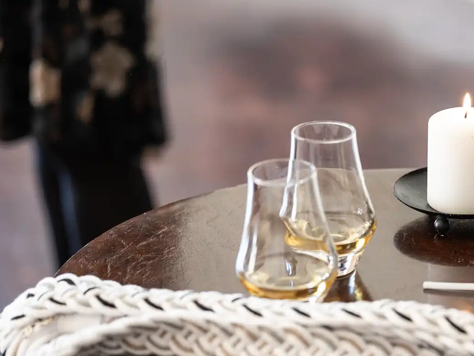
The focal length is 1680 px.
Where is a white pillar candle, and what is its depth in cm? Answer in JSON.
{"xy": [464, 160], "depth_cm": 136.2}
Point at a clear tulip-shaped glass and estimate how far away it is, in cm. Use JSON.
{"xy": [336, 187], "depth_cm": 132.5}
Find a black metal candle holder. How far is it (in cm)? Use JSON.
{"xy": [441, 225], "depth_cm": 137.8}
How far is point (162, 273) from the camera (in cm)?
130.4
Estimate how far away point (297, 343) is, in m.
1.174
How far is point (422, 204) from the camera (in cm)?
139.9
